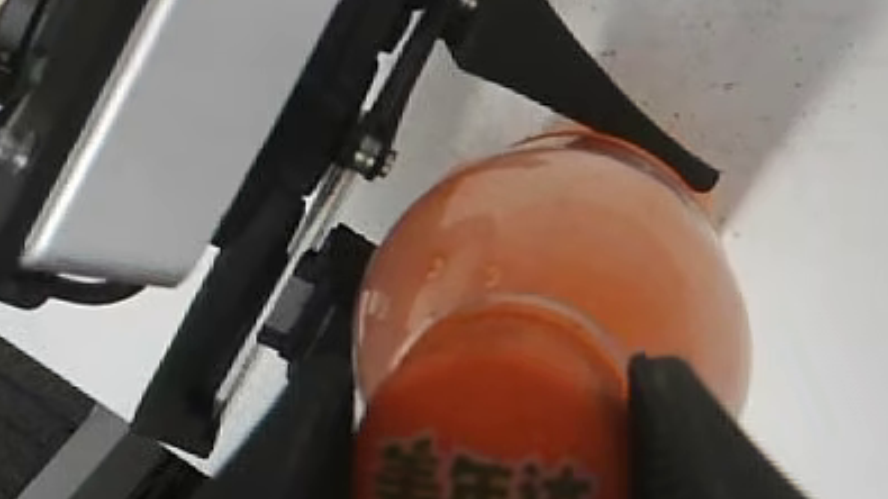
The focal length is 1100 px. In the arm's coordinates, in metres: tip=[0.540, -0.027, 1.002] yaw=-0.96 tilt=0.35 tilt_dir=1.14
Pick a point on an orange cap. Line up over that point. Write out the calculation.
Orange cap: at (495, 488)
Spot straight below the gripper: (495, 446)
Error right in the image ≈ 0.001 m
Error up in the image ≈ 0.000 m
Image right, in the arm's axes = (cos(yaw), sin(yaw)) = (cos(-0.96), sin(-0.96)) = (0.574, -0.819)
Image up, in the arm's axes = (-sin(yaw), cos(yaw)) = (0.819, 0.574)
Move = error right × image right + error up × image up = 0.001 × (0.574, -0.819) + 0.000 × (0.819, 0.574) = (0.001, -0.001) m
Goal = tip + move = (0.540, -0.027) + (0.001, -0.001) = (0.541, -0.028) m
Distance to move = √(0.001² + (-0.001)²) = 0.001 m
Lined up before the move (within 0.02 m)? 0.001 < 0.02, so yes
